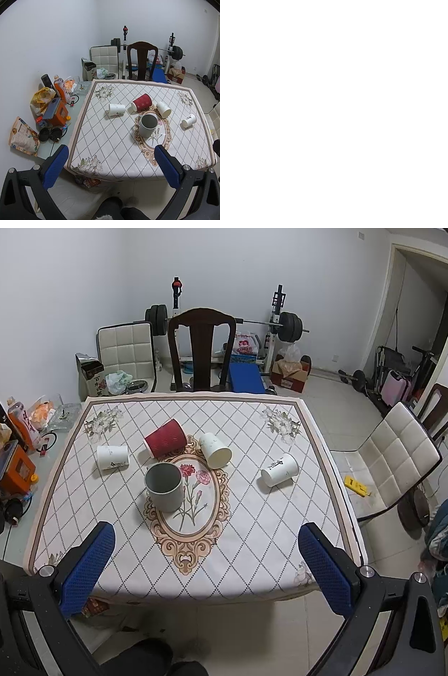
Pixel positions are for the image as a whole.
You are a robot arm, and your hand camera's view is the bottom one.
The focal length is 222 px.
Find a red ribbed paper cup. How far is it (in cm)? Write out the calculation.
Pixel: (166, 443)
Opposite edges: (150, 450), (183, 430)
Apparent size = √((183 - 150)² + (450 - 430)²) = 39 px
Physical size ≈ 10.5 cm
Depth = focal length × physical size / apparent size = 222 × 10.5 / 39 = 59.8 cm
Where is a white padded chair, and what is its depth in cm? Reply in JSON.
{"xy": [394, 453], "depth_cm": 81.3}
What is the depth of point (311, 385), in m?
2.33
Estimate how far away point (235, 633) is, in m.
0.85
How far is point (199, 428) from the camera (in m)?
0.72
